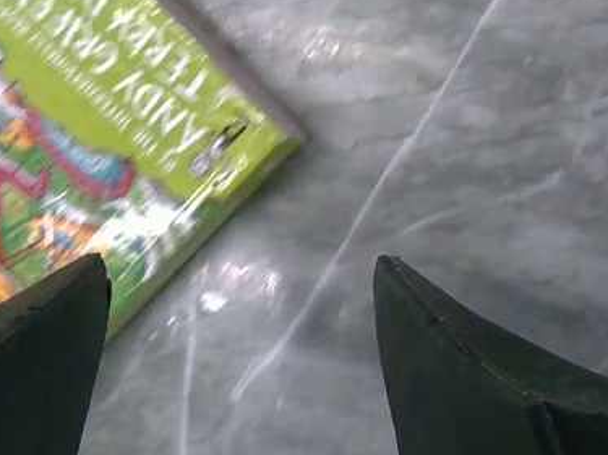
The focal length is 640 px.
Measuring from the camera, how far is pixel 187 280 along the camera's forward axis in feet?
0.681

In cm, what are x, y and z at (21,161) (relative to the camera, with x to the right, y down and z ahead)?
(-8.7, -2.0, 18.9)

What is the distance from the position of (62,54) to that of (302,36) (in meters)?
0.071

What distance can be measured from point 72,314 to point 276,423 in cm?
10.2

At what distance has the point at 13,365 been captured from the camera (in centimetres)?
9.3

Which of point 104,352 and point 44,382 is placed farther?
point 104,352

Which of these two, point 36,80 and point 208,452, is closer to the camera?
point 36,80

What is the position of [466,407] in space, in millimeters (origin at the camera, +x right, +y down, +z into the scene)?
(21, 23, 84)

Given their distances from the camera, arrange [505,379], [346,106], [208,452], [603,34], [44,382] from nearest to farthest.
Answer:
[505,379] → [44,382] → [603,34] → [346,106] → [208,452]

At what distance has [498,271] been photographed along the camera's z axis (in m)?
0.181

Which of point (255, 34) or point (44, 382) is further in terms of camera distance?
point (255, 34)

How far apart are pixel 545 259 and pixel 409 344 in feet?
0.257

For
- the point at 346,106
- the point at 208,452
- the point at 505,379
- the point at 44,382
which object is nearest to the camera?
the point at 505,379

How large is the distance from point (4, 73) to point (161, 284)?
81mm

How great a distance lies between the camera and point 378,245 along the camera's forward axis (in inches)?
7.44

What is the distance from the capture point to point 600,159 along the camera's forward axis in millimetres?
171

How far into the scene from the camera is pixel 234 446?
0.688 ft

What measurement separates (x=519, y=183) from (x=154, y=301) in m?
0.120

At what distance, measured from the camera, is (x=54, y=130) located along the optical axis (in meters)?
0.185

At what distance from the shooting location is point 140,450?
220 mm

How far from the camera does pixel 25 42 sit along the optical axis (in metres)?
0.184

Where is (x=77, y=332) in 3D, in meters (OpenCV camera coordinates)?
(-0.044, 0.021, 0.123)
